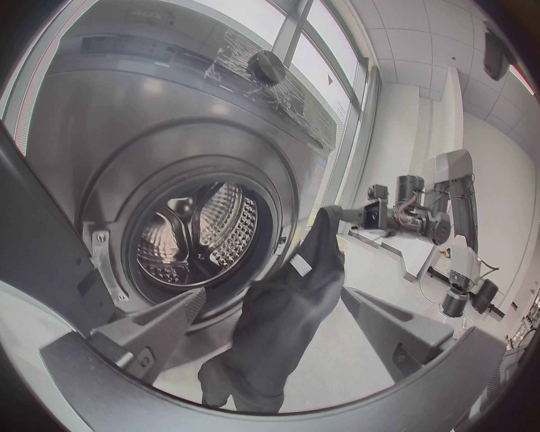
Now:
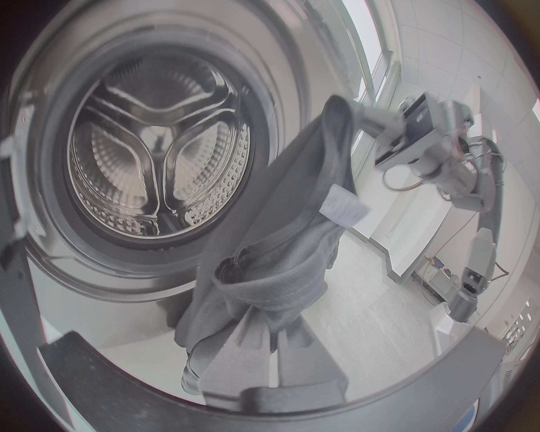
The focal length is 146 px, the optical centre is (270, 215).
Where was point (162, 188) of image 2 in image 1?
[190, 239]
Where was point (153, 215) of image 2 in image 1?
[185, 261]
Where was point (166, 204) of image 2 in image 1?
[194, 251]
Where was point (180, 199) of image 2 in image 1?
[205, 245]
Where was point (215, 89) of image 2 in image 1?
hidden
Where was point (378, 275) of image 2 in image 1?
[394, 279]
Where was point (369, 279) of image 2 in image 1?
[384, 285]
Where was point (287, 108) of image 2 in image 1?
[278, 187]
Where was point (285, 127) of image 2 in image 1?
[279, 199]
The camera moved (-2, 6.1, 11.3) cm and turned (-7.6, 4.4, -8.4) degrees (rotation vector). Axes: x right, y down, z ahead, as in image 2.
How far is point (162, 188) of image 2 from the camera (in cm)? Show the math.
In image 1: (190, 239)
Lens distortion: too large to triangulate
Depth by eye ≈ 38.1 cm
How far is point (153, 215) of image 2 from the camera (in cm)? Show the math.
In image 1: (185, 261)
Lens distortion: too large to triangulate
Depth by eye ≈ 40.7 cm
